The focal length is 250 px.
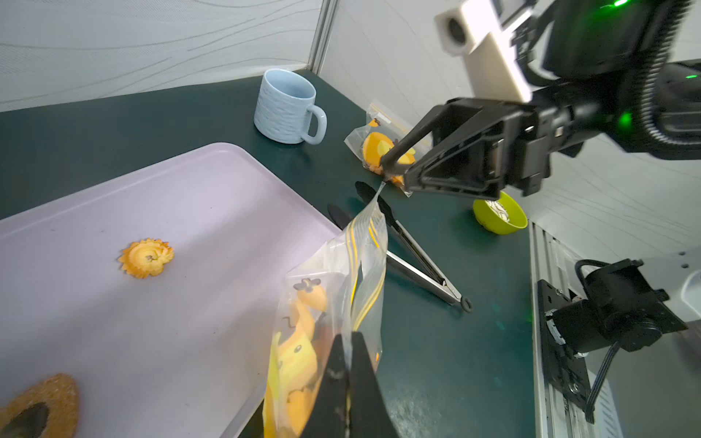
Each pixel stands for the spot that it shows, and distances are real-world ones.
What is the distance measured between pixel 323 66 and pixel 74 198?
66.8cm

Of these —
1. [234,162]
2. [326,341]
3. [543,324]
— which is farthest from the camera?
[543,324]

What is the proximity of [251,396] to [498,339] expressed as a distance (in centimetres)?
33.7

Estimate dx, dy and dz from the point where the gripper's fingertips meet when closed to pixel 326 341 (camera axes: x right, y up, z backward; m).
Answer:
(-0.009, -0.003, -0.012)

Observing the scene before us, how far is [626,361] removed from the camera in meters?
0.438

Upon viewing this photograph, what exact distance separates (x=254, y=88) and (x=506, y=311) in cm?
62.2

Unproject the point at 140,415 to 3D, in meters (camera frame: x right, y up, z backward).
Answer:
(-0.152, -0.141, -0.180)

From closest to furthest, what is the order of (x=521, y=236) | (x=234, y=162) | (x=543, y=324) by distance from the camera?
(x=234, y=162) < (x=543, y=324) < (x=521, y=236)

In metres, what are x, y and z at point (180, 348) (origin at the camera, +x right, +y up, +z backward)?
(-0.144, -0.111, -0.212)

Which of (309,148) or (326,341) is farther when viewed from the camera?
(309,148)

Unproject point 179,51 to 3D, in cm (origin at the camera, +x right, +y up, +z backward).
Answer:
(-28.8, 25.7, -42.2)

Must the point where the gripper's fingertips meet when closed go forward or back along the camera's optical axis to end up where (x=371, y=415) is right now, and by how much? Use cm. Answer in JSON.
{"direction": "back", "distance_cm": 3.5}

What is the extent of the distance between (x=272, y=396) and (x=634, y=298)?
1.538 feet

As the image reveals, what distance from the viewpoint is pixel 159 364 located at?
0.201 meters

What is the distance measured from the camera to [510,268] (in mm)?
475

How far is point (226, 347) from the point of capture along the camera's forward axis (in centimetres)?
22.6

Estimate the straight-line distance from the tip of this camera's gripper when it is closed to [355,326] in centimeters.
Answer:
1.4

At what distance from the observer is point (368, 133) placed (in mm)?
526

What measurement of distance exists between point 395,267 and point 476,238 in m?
0.233

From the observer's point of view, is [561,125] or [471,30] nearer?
[471,30]

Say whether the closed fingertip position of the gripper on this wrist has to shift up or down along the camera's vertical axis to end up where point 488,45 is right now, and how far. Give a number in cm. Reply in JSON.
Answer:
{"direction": "up", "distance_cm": 15.8}

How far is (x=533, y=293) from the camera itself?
45.6 cm

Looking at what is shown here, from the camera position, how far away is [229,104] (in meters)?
0.459

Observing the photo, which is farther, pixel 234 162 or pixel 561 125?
pixel 234 162

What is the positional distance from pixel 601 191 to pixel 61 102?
986 mm

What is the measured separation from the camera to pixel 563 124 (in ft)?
0.616

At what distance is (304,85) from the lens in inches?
17.73
